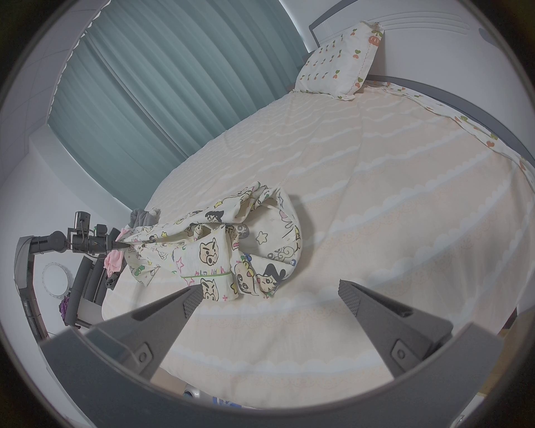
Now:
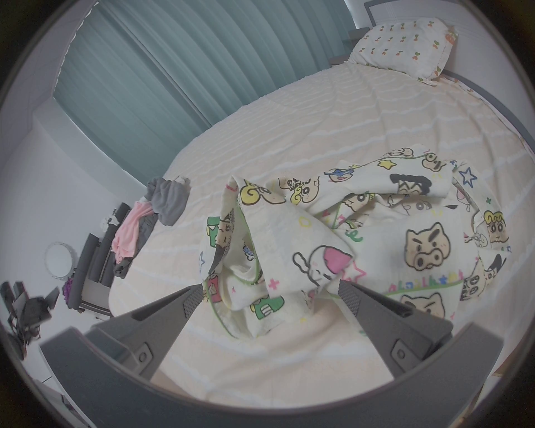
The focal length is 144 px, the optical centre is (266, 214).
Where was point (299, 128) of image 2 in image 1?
[221, 171]
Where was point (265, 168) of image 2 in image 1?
[193, 205]
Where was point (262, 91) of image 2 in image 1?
[228, 124]
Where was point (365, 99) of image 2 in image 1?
[271, 137]
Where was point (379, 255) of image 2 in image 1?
[192, 257]
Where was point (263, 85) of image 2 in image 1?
[229, 118]
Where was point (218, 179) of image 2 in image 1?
[173, 212]
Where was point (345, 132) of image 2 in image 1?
[239, 174]
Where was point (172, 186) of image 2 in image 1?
[146, 217]
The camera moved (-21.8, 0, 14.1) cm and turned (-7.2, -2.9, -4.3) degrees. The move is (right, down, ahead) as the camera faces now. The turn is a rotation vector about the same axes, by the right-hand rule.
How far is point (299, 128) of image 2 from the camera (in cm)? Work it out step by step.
Same point in image 1: (221, 171)
Lens distortion: too large to triangulate
Estimated depth: about 35.3 cm
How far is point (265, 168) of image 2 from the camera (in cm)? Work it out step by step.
Same point in image 1: (193, 205)
Lens distortion: too large to triangulate
Estimated depth: about 32.3 cm
